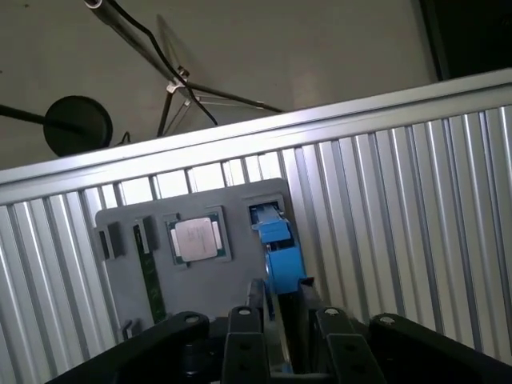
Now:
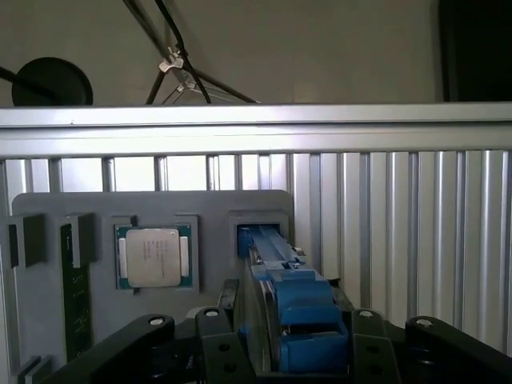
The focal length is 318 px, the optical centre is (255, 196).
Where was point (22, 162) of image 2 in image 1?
[96, 189]
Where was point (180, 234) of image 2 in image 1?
[211, 220]
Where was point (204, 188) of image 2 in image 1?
[222, 185]
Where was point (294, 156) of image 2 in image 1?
[283, 151]
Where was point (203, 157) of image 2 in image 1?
[218, 163]
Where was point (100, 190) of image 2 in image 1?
[151, 199]
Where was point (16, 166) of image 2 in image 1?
[92, 192]
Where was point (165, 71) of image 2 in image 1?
[172, 92]
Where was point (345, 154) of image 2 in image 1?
[320, 144]
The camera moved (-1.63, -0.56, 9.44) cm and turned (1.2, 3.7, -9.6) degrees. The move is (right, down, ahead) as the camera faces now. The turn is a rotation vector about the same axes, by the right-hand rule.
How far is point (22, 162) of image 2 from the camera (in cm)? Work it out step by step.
Match in image 1: (96, 189)
Lens distortion: small
Without the rotation = (96, 189) rotated by (-1.2, -3.7, 9.6) degrees = (73, 166)
Parallax in x = 73 − 22 = 51 px
Pixels from centre = 73 − 255 = -182 px
Depth = (focal length × move right − pixels from centre × move ahead) ÷ parallax = (318 × (-1.63) − (-182) × 9.44) ÷ 51 = (-518.34 − (-1718.08)) ÷ 51 = 1199.74 ÷ 51 = 23.5 cm
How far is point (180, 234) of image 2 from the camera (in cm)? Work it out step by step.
Match in image 1: (211, 220)
Lens distortion: small
Without the rotation = (211, 220) rotated by (-1.2, -3.7, 9.6) degrees = (186, 217)
Parallax in y = 217 − 234 = -17 px
Pixels from centre = 217 − 196 = 21 px
Depth = (focal length × move down − pixels from centre × move ahead) ÷ parallax = (318 × (-0.56) − 21 × 9.44) ÷ (-17) = (-178.08 − 198.24) ÷ (-17) = -376.32 ÷ (-17) = 22.1 cm
